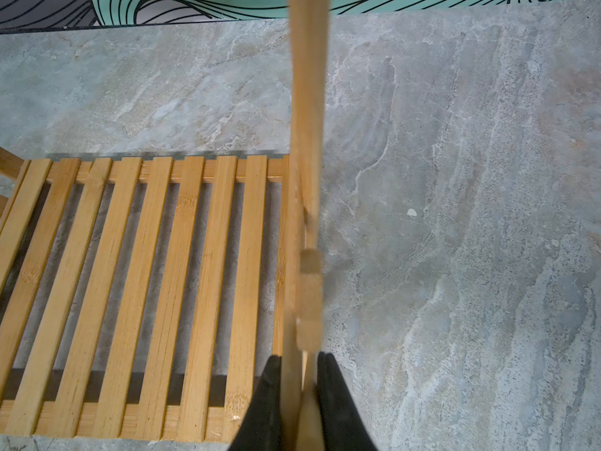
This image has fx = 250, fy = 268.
Please give distance of the point at 55,23 from the point at 547,62. Measure in cm. Just the number. -> 58.9
Depth to the point at 55,23, please. Measure in cm. Just the number. -> 30.7
Depth to the point at 31,25, please. Measure in cm. Just the number. -> 30.7
The point at 506,17: less than 20 cm from camera? -> Nope
So how far is the point at 20,197 from the point at 175,80 (cm)? Just the number. -> 18.4
How far do you reckon the point at 31,25 is from the point at 130,265 (cm)? Just the number. -> 34.4
Give me the range from the camera to the point at 20,197. Measure in cm. Just the number. -> 22.6
